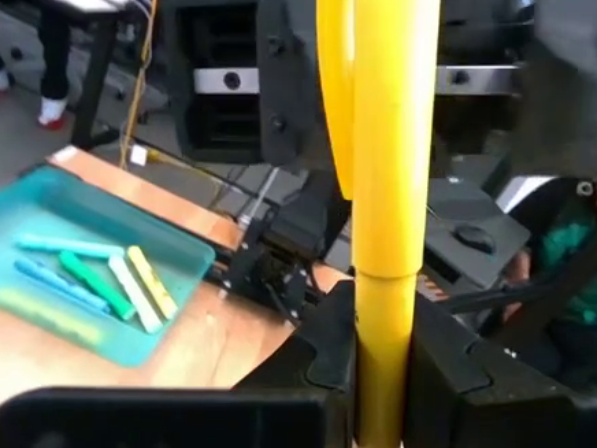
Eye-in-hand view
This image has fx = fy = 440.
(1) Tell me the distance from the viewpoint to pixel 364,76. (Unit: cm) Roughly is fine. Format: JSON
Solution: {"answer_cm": 6}
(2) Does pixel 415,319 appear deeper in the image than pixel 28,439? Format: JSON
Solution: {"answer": true}
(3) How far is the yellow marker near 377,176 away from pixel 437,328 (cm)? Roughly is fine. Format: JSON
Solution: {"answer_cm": 3}
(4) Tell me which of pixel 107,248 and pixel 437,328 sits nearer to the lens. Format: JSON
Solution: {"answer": "pixel 437,328"}
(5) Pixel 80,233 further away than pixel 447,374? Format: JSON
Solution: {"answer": true}
